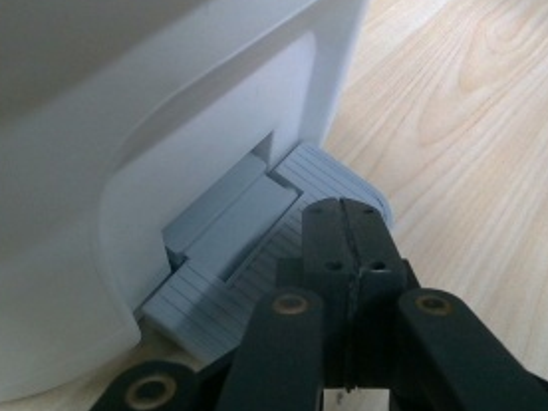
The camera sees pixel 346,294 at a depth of 7.8 centimetres.
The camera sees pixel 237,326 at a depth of 9.4 centimetres.
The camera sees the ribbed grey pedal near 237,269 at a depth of 10.0 centimetres.
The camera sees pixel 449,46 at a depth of 20.5 centimetres.
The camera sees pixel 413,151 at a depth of 16.3 centimetres.
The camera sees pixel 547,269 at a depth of 13.8 centimetres.
